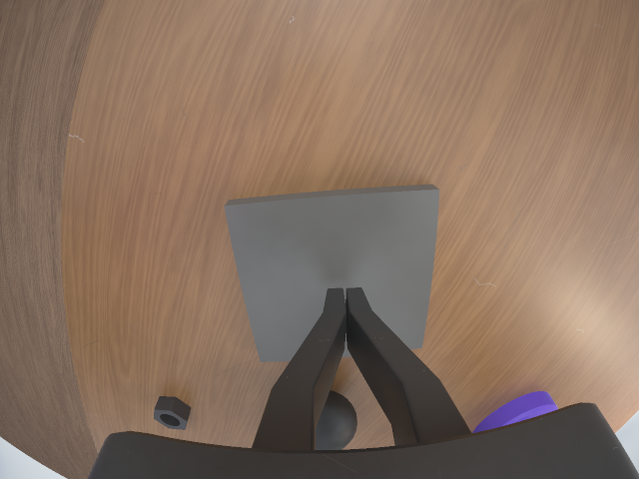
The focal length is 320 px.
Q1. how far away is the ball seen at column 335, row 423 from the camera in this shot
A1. about 0.158 meters

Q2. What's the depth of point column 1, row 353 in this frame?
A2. about 1.264 meters

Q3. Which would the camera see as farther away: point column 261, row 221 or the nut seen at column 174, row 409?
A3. the nut seen at column 174, row 409

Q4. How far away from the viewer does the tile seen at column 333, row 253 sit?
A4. about 0.140 meters

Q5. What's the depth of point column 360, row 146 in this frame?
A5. about 0.129 meters

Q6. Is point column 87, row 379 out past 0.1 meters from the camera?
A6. yes

